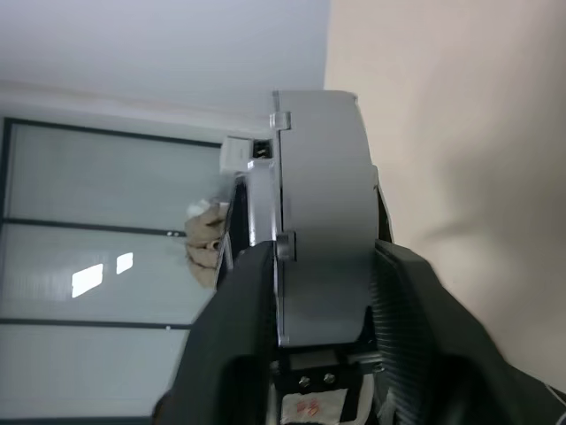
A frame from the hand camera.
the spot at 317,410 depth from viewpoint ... 0.123 m
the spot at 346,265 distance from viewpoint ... 0.089 m
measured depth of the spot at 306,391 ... 0.119 m
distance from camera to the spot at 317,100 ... 0.100 m
